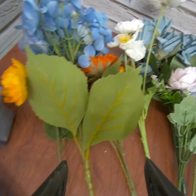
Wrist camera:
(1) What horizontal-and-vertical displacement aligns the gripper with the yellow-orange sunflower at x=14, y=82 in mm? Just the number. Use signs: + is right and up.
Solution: -122, 44
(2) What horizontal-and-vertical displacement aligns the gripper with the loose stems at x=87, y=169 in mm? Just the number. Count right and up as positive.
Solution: -28, -78
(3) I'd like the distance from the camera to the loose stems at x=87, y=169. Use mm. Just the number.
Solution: 172
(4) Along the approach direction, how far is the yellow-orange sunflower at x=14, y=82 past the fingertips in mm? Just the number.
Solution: 83
